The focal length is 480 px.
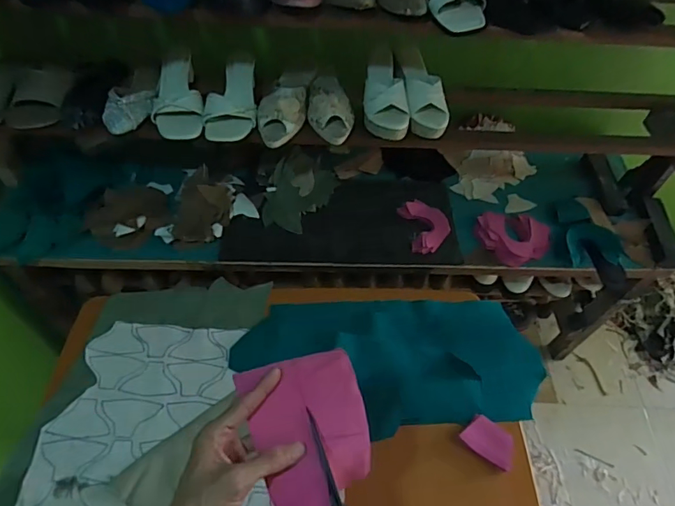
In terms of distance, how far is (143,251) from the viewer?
1.032 metres

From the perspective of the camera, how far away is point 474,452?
2.355 ft

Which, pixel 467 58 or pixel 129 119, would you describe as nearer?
pixel 129 119

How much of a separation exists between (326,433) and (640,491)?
1.366 m

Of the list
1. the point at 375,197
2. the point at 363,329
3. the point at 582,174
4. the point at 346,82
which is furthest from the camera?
the point at 582,174

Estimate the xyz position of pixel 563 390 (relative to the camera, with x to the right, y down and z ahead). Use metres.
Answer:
(0.727, 0.445, 1.535)

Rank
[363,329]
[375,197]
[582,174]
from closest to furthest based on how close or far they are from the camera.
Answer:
1. [363,329]
2. [375,197]
3. [582,174]

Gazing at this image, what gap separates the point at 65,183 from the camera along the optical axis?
1027mm

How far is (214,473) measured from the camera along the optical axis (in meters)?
0.402

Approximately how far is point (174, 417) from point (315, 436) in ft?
1.231

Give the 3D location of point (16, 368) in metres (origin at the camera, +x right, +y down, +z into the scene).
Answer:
(-0.815, 0.293, 1.210)

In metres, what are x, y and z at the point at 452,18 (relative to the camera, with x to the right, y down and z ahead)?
(0.181, -0.369, 0.749)

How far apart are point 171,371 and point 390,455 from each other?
1.223 ft

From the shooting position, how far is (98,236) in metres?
1.023

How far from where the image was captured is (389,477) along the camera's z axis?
0.690 meters

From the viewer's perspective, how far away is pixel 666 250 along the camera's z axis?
1.119 m

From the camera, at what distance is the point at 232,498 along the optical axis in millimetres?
388

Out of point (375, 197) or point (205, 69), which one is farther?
point (375, 197)

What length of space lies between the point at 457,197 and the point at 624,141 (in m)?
0.436

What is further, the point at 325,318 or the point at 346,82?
the point at 346,82

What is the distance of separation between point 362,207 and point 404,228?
0.112 m

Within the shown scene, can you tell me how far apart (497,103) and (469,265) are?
493 mm

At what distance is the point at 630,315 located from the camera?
5.582 feet
